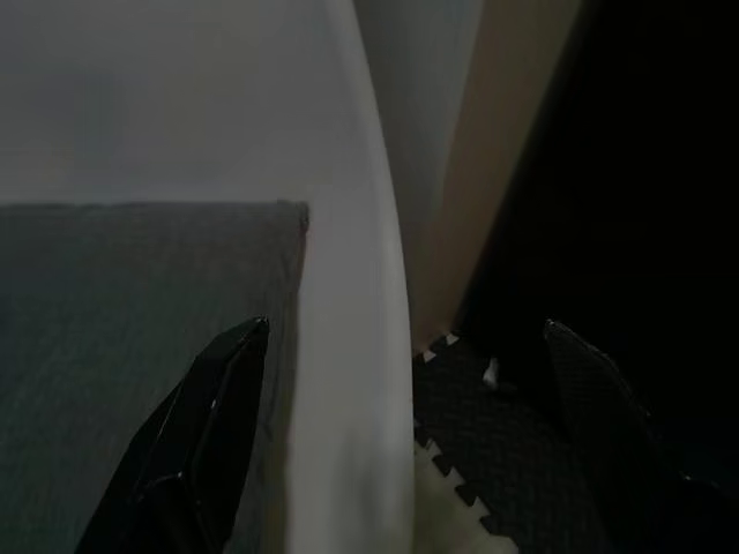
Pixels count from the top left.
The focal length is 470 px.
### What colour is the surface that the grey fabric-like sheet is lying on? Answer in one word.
White

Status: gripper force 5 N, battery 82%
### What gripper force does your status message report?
5 N

### Estimate the camera's range to the spot at pixel (196, 225).
About 0.387 meters

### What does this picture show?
It shows a dim view past your black gripper fingers of a white surface with a grey fabric-like sheet on it and interlocking floor mats below its edge.

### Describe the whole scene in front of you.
The view is very dim, with two black gripper fingers reaching in from the bottom. A white surface with a curved-looking edge carries a grey, fabric-like sheet on the left. To the right, below the edge, there are dark and pale interlocking floor mats, a tan panel and a large black area.

